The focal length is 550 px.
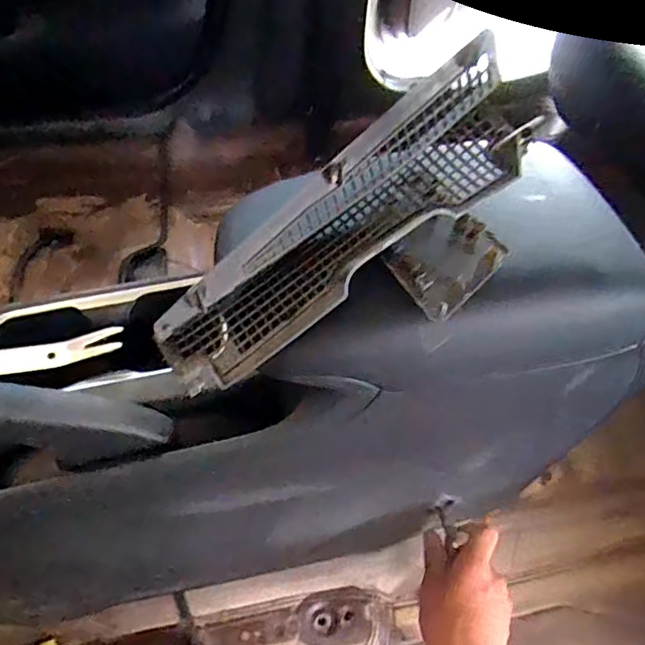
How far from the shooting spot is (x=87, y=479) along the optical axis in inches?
14.34

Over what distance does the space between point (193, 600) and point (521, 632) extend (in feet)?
1.185

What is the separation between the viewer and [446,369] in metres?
0.347

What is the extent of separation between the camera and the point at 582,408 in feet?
1.400

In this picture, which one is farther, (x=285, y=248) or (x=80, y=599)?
(x=80, y=599)

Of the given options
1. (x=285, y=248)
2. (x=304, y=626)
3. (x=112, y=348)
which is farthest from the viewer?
(x=304, y=626)

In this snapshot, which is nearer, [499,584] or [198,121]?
[499,584]

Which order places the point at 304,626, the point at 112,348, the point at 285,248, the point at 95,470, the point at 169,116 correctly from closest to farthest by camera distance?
1. the point at 285,248
2. the point at 95,470
3. the point at 112,348
4. the point at 304,626
5. the point at 169,116

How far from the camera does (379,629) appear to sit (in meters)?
0.596

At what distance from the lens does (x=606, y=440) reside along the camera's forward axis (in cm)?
61.3

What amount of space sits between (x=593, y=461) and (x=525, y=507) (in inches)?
3.63

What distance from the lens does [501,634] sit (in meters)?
0.445

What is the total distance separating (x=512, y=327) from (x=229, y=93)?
80.4 centimetres

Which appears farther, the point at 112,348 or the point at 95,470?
the point at 112,348

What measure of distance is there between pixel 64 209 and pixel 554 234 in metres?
0.810

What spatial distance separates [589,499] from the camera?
632mm

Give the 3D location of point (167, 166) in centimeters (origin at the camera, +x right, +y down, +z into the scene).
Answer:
(-28.3, -28.5, 101.5)

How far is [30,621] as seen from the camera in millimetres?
499

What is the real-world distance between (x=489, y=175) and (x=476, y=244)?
0.041 meters

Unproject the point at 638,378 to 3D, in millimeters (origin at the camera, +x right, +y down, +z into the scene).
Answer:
(232, 41, 407)

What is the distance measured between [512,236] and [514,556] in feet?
1.415

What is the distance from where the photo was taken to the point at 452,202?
318 mm

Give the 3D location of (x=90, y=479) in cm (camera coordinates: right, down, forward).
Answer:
(-15.2, 10.3, 36.4)
